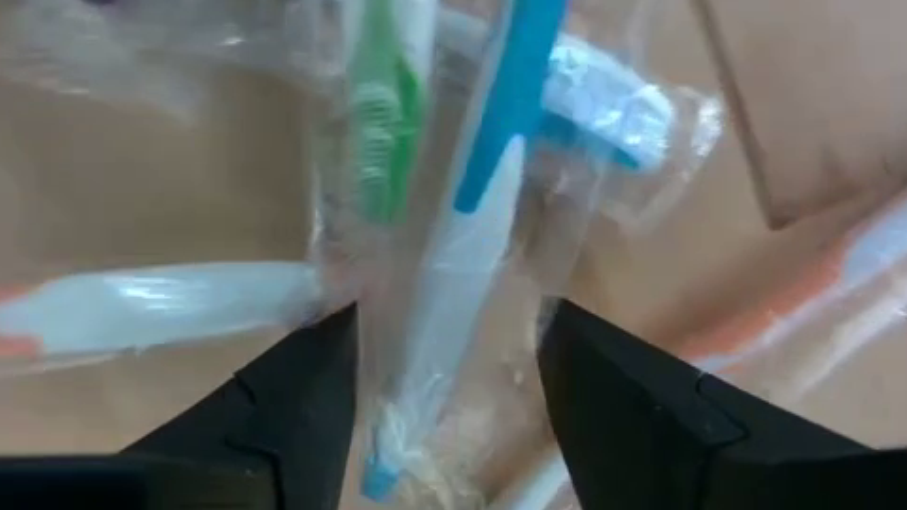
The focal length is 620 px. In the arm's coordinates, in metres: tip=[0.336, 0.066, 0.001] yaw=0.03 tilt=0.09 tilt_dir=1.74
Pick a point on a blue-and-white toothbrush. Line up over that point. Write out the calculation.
Blue-and-white toothbrush: pixel (473, 250)
Going straight down, the gripper lands at: (463, 329)
Offset right in the picture ≈ 0.000 m
Offset up in the picture ≈ 0.019 m
Picture right, in the arm's axes = (cos(yaw), sin(yaw)) = (cos(0.03), sin(0.03)) = (1.000, 0.030)
Picture up, in the arm's axes = (-sin(yaw), cos(yaw)) = (-0.030, 1.000)
Move = offset right × picture right + offset up × picture up = 0.000 × (1.000, 0.030) + 0.019 × (-0.030, 1.000) = (-0.001, 0.019) m
Target = tip + move = (0.336, 0.066) + (-0.001, 0.019) = (0.335, 0.085) m
Distance to move = √((-0.001)² + 0.019²) = 0.019 m
Already lined up (within 0.02 m)? 0.019 < 0.02, so yes
